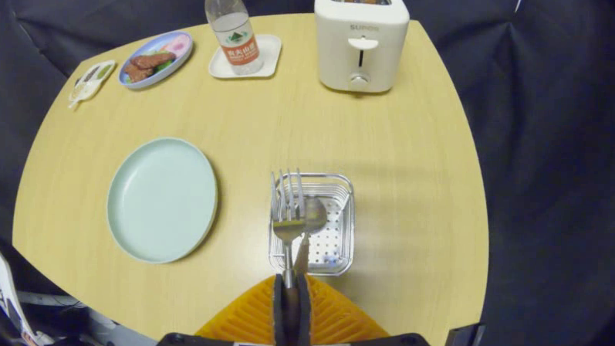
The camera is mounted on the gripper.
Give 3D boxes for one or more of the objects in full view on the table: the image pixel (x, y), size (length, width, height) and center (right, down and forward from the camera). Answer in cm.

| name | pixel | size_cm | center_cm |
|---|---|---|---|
| light green plate | [162, 201] | [21.8, 21.1, 1.5] | [-23.5, 4.7, 33.2] |

